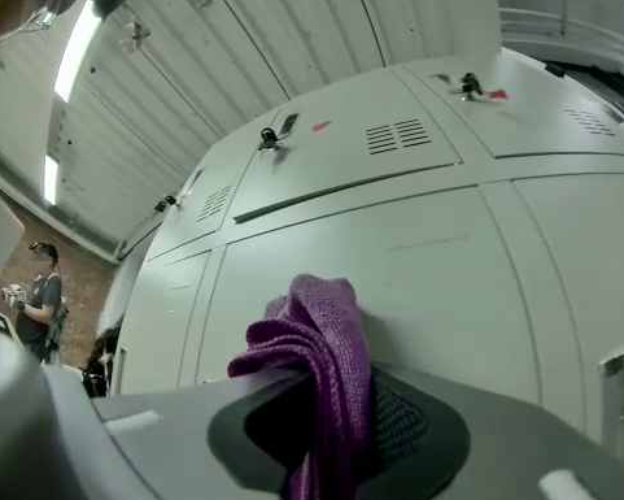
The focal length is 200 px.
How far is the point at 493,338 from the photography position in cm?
7.4

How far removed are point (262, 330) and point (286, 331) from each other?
0.58 inches

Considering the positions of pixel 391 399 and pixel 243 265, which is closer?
pixel 391 399

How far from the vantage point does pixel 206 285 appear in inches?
8.60

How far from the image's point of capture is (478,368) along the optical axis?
71 mm

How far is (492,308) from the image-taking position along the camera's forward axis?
0.082 meters

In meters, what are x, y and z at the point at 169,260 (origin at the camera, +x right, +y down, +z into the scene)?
(-0.250, 0.015, 0.314)

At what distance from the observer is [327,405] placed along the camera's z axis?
0.073 metres

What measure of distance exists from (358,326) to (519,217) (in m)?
0.141

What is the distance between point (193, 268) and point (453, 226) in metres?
0.297

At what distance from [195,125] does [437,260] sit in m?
2.177

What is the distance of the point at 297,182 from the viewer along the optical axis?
0.748 feet

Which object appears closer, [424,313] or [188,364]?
[424,313]

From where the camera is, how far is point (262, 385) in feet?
0.233

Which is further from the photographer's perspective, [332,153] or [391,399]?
[332,153]

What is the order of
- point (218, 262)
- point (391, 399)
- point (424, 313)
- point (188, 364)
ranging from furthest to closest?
point (218, 262) → point (188, 364) → point (424, 313) → point (391, 399)

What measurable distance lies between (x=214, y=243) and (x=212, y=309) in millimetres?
97

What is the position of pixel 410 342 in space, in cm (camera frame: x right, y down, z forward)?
(5.6, 5.4, 9.7)

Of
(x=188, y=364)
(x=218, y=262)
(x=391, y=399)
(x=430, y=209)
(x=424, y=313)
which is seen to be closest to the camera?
(x=391, y=399)

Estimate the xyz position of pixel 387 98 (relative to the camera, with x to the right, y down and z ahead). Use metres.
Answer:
(0.113, -0.253, 0.264)

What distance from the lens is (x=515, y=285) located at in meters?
0.079

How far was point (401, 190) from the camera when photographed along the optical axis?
15.6 cm

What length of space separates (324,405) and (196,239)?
0.978ft
